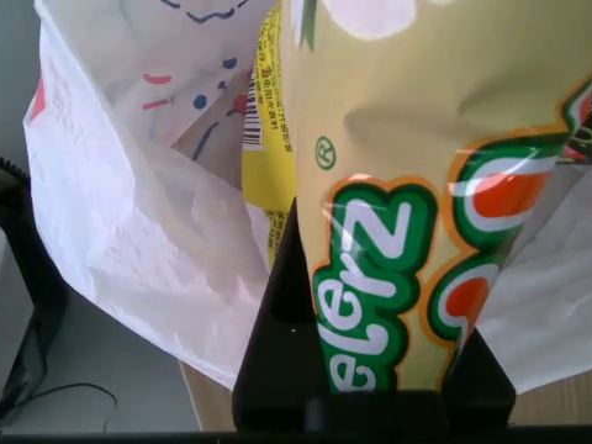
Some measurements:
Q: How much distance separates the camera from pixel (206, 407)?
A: about 21.1cm
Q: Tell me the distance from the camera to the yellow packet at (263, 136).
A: about 11.7cm
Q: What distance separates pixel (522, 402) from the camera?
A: about 23.5cm
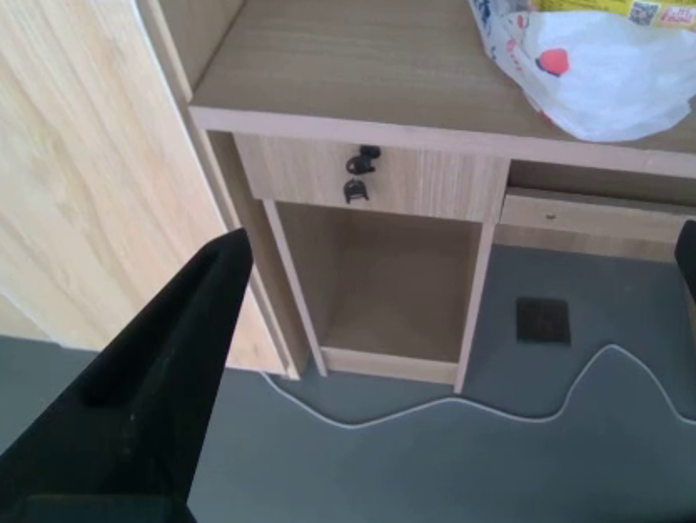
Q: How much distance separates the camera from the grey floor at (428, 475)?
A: about 98.0cm
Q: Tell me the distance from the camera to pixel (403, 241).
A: about 111.4cm
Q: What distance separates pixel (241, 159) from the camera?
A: about 61.0cm
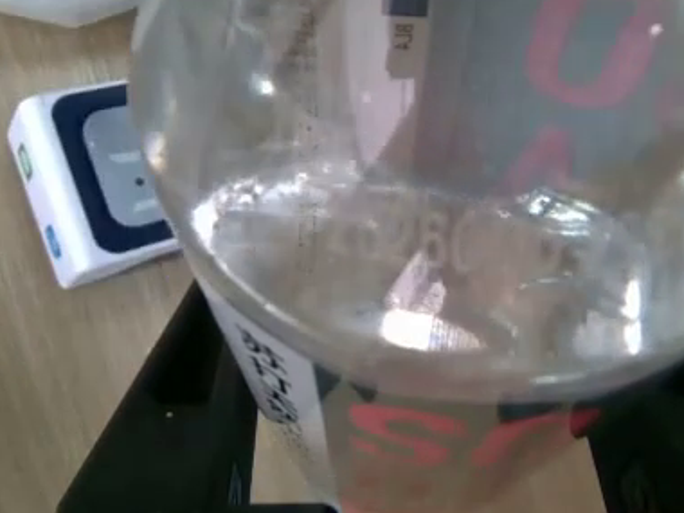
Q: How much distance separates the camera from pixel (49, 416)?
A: about 30.5cm
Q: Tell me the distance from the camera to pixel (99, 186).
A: about 30.1cm
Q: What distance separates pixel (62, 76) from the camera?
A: about 33.5cm
